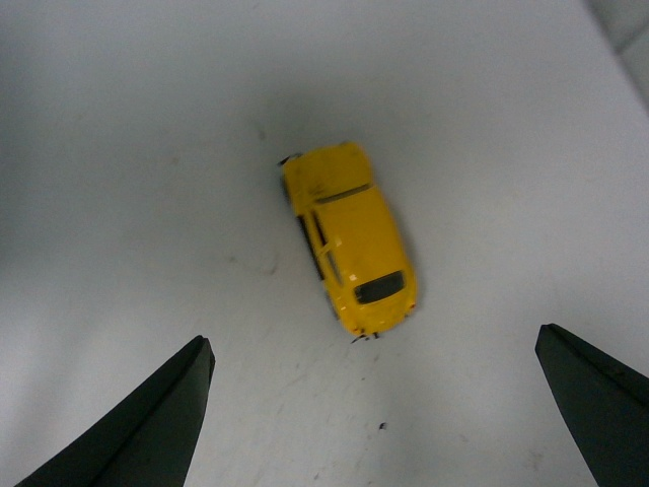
Going by depth from the camera, is the yellow beetle toy at (350, 238) the nearer one relative to the point at (491, 246)?
A) Yes B) No
A
Would you say the table at (123, 122) lies more than 20 inches from where the camera is?
A) Yes B) No
B
Less than 8 inches from the camera: is that where the point at (110, 75) is?
A) Yes B) No
B
Depth-wise, the point at (68, 50) or the point at (406, 305): which comes first?
A) the point at (406, 305) B) the point at (68, 50)
A
Where along the depth axis is the point at (436, 256), counting from the camera?
A) 9.3 inches B) 19.4 inches C) 40.6 inches D) 4.4 inches
A
Can you tell how far the point at (263, 109) is from the camera?
A) 9.8 inches B) 5.2 inches
A
